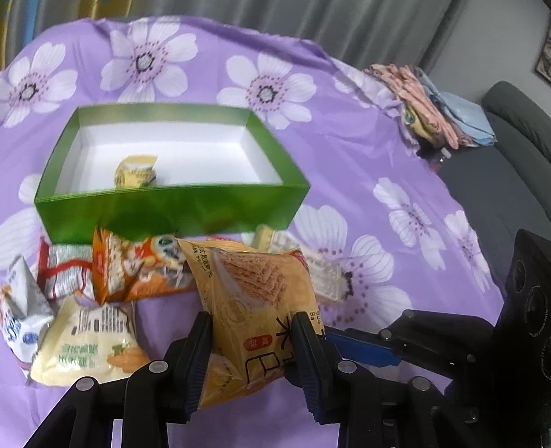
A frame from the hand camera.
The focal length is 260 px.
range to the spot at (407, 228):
450 millimetres.
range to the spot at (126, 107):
289 millimetres.
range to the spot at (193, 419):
135 millimetres.
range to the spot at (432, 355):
114 millimetres.
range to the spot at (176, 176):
317 millimetres.
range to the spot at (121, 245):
176 millimetres.
